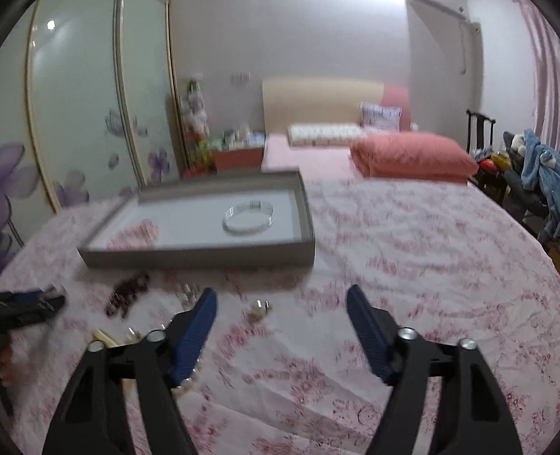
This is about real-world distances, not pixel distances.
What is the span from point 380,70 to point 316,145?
118.9 cm

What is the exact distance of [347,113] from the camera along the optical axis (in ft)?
6.358

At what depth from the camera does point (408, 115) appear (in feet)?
6.157

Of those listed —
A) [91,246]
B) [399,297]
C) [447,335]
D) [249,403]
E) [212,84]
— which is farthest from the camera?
[212,84]

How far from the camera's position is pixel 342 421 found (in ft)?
0.343

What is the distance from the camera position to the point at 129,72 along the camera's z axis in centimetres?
109.7

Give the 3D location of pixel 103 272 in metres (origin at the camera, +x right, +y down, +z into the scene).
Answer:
(-0.247, 0.061, 0.240)

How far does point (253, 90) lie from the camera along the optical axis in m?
1.903

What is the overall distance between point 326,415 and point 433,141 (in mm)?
1400

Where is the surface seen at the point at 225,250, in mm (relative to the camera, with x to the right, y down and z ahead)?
(-54, 22, 220)

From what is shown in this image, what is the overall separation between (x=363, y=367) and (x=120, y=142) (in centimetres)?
172.6

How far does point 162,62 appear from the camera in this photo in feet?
4.977

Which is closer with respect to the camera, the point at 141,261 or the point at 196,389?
the point at 196,389

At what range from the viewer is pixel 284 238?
279 millimetres

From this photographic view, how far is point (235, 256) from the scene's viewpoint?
22.5 cm

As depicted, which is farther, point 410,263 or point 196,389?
point 410,263

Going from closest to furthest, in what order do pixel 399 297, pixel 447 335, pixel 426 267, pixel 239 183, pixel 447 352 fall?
pixel 447 352, pixel 447 335, pixel 399 297, pixel 426 267, pixel 239 183

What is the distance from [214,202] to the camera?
377 mm

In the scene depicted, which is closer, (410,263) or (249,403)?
(249,403)

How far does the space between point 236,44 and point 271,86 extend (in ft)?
1.952

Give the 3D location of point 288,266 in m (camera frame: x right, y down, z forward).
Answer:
(0.009, 0.041, 0.237)

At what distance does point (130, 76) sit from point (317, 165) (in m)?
1.563

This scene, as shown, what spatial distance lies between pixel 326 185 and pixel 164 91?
2110 mm
